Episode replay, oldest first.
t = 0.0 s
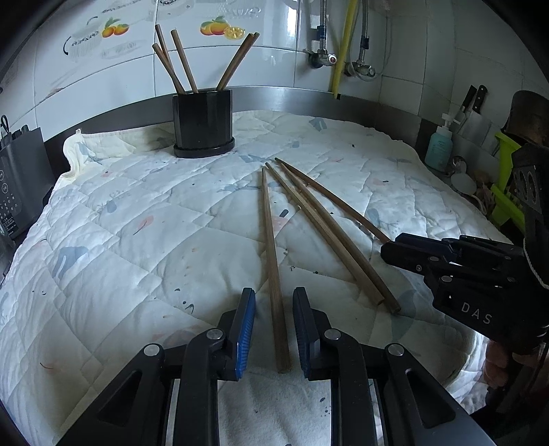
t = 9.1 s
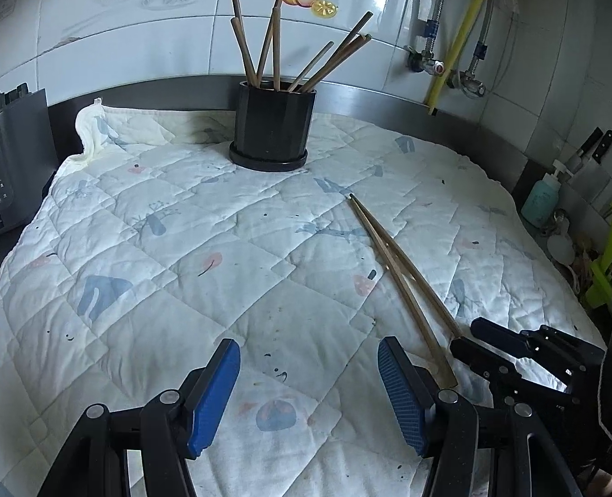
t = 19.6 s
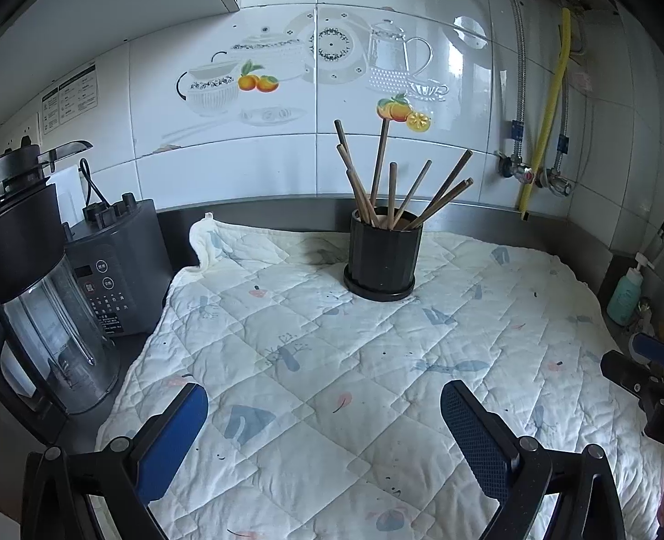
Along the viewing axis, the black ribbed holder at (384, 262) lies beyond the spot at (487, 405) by 14.0 centimetres.
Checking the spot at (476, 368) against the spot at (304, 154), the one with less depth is the spot at (476, 368).
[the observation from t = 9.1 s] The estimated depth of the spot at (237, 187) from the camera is 31.1 centimetres.
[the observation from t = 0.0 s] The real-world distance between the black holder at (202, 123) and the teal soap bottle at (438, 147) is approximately 55.5 centimetres.
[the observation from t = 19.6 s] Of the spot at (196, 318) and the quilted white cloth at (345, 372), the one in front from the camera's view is the quilted white cloth at (345, 372).
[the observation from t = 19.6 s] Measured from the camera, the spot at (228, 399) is 24.9 centimetres away.
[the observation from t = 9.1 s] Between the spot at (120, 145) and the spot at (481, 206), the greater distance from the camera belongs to the spot at (481, 206).
